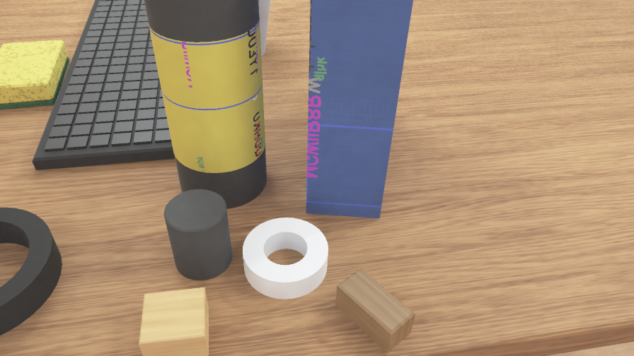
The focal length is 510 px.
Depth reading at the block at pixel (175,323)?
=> 0.313 metres
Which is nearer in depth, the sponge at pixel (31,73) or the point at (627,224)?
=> the point at (627,224)
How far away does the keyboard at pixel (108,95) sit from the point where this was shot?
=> 0.522 metres
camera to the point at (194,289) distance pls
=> 0.333 metres
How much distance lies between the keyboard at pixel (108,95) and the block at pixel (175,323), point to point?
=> 0.300 metres
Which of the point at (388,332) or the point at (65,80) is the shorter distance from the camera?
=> the point at (388,332)
